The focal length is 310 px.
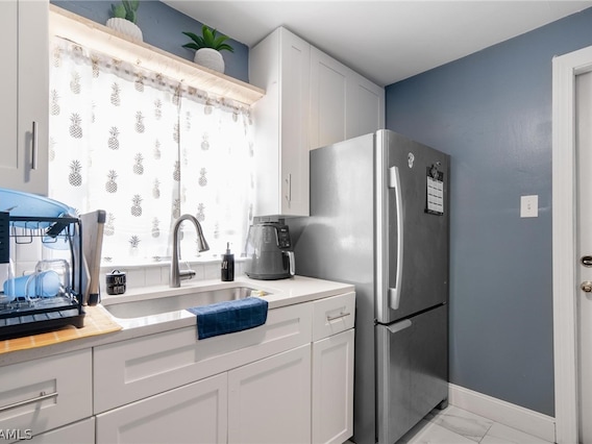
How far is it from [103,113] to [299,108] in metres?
1.09

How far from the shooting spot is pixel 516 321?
195 centimetres

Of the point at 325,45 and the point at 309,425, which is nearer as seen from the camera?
the point at 309,425

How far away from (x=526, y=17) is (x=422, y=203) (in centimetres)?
123

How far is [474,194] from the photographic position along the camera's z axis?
2139 millimetres

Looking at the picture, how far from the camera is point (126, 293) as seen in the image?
55.7 inches

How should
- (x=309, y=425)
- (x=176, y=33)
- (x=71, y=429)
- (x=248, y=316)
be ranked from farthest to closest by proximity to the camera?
1. (x=176, y=33)
2. (x=309, y=425)
3. (x=248, y=316)
4. (x=71, y=429)

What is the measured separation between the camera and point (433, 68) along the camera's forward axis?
2382mm

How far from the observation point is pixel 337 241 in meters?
1.85

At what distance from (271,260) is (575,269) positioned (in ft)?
5.76

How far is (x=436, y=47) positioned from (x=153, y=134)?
1920 millimetres

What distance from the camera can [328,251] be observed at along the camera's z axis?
1.90 metres

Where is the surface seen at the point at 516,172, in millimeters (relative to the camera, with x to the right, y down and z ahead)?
(1394, -313, 1973)

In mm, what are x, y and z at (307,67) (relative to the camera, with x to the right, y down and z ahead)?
(77, -1019, 2033)

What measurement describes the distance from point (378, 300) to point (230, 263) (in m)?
0.85

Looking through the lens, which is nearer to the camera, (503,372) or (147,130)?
(147,130)

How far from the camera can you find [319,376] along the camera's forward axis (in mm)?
1506

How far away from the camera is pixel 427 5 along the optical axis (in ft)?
5.66

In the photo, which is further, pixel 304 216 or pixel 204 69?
pixel 304 216

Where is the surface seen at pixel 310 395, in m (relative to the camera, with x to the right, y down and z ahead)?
(0.07, 0.82, 1.46)

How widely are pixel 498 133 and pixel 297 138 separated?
4.36 ft

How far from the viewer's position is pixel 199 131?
183cm

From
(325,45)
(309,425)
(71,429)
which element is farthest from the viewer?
(325,45)
